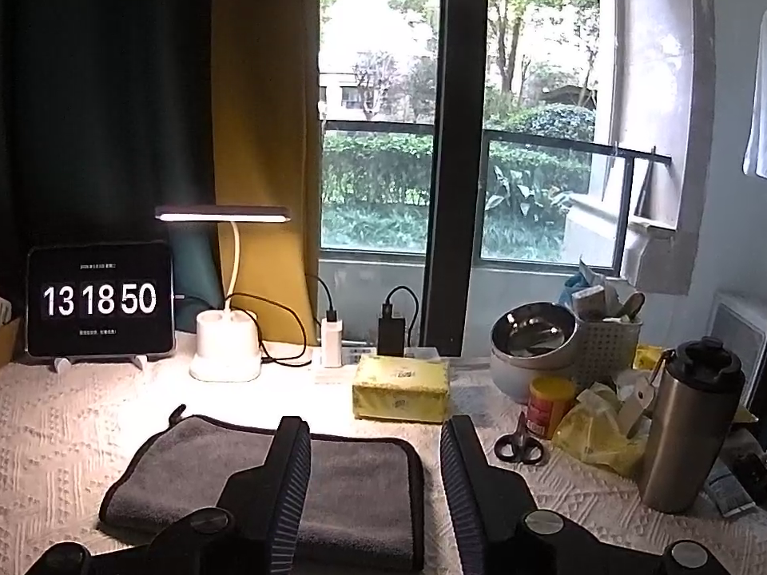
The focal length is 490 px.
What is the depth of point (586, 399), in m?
0.54
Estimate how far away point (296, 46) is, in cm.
56.8
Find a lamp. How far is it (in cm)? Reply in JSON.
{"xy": [228, 348], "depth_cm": 70.6}
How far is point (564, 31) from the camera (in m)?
2.07
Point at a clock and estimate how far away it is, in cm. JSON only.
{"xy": [99, 301], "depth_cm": 68.0}
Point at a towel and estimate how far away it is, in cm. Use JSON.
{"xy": [365, 500], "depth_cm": 44.8}
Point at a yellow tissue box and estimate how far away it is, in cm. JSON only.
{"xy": [391, 388], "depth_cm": 59.0}
